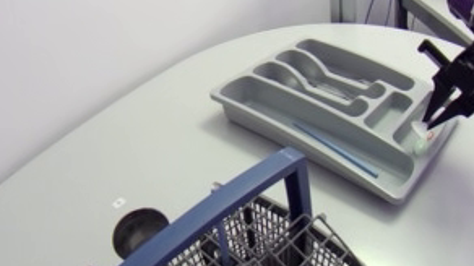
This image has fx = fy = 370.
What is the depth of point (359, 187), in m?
0.485
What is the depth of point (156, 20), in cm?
77.1
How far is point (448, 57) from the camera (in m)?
0.692
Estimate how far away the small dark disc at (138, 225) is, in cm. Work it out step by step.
True span ≈ 4.1 cm
Edges: (112, 247), (158, 210)
Span in pixels = √((158 − 112)² + (247 − 210)²) = 59 px
Distance from the camera = focal length × true span / span in pixels = 370 × 4.1 / 59 = 25.7 cm
